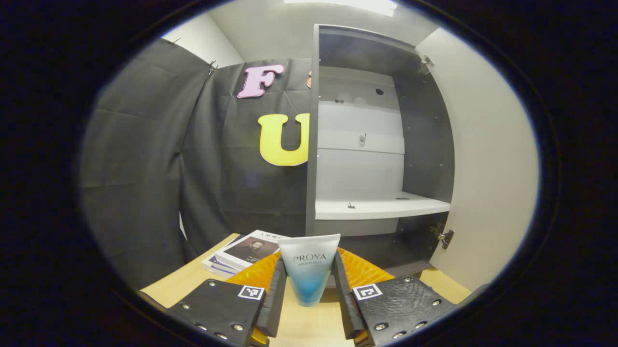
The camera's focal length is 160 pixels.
farther item, the spot at pixel 387,132 vs the white-and-blue cosmetic tube at pixel 309,274 ... The spot at pixel 387,132.
the cabinet at pixel 367,144 depth (from camera) ... 0.54m.
the cabinet at pixel 367,144 ↔ the white-and-blue cosmetic tube at pixel 309,274 distance ... 0.53m.
the spot at pixel 238,188/the spot at pixel 337,233 closer to camera ... The spot at pixel 337,233.
camera depth of the spot at pixel 296,94 ... 0.80m.
the spot at pixel 399,113 distance from viewpoint ... 0.54m.
distance from camera to the spot at pixel 273,68 ... 0.80m.
